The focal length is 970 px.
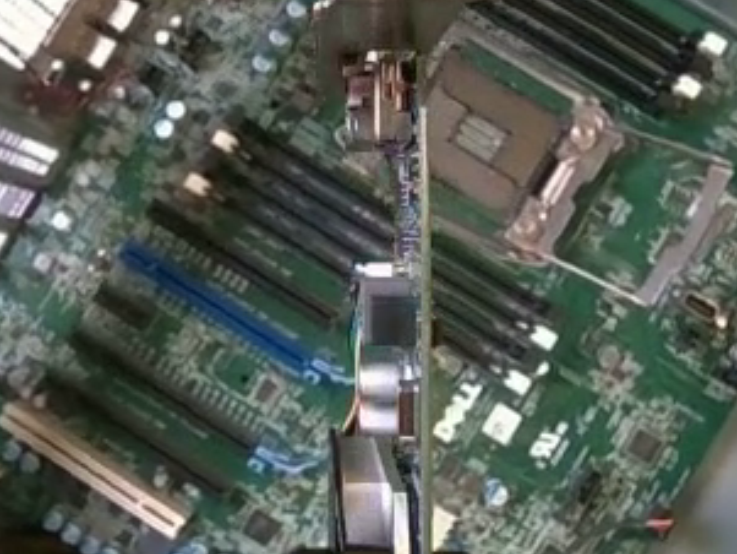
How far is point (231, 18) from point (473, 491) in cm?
21.7

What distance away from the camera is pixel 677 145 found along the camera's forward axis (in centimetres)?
36.5

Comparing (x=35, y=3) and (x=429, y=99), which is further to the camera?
(x=429, y=99)

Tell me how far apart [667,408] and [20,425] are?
10.12 inches

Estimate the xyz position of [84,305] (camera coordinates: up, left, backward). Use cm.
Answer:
(-1.2, 11.9, -39.7)

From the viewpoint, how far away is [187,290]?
0.388 m

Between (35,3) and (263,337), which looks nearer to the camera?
(35,3)

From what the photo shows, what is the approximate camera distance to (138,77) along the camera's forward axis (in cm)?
38.5

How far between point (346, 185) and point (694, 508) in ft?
0.627

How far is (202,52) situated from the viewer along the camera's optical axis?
394mm

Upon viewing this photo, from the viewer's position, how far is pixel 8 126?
32.6 cm

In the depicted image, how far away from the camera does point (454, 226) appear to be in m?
0.394

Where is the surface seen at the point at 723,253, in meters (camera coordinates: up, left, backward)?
(0.010, -0.141, -0.395)

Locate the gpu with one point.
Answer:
(395, 236)

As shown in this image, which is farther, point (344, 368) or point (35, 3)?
point (344, 368)

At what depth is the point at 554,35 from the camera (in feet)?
1.304

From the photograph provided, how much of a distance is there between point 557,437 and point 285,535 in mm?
115

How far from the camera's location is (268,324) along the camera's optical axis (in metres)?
0.395
